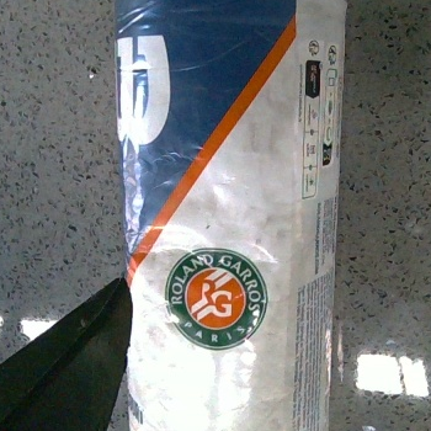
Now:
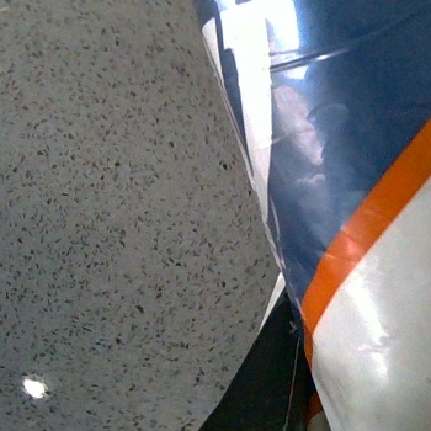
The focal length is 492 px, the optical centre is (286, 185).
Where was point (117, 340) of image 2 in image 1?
[65, 261]
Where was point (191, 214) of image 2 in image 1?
[82, 127]
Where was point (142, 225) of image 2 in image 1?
[46, 152]
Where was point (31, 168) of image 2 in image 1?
out of view
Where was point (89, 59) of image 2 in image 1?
out of view
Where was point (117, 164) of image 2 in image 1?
[5, 103]
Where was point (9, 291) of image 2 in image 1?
out of view
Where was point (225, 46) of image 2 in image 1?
moved
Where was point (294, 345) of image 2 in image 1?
on the gripper
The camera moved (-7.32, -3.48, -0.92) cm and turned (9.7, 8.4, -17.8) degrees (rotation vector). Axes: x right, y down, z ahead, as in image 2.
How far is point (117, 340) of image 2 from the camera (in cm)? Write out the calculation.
In image 1: (65, 261)
Lens distortion: small
With the camera's turn undone = (65, 261) rotated by (-9.7, -8.4, 17.8) degrees = (-65, 265)
Parallax in x = -65 − 117 = -182 px
Pixels from centre = -65 − 286 = -351 px
Depth = (focal length × move right − pixels from centre × move ahead) / parallax = (492 × (-7.32) − (-351) × (-0.92)) / (-182) = (-3601.44 − 322.92) / (-182) = -3924.36 / (-182) = 21.6 cm
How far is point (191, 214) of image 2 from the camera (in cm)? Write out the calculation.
In image 1: (82, 127)
Lens distortion: small
With the camera's turn undone = (82, 127) rotated by (-9.7, -8.4, 17.8) degrees = (14, 134)
Parallax in x = 14 − 191 = -177 px
Pixels from centre = 14 − 286 = -272 px
Depth = (focal length × move right − pixels from centre × move ahead) / parallax = (492 × (-7.32) − (-272) × (-0.92)) / (-177) = (-3601.44 − 250.24) / (-177) = -3851.68 / (-177) = 21.8 cm
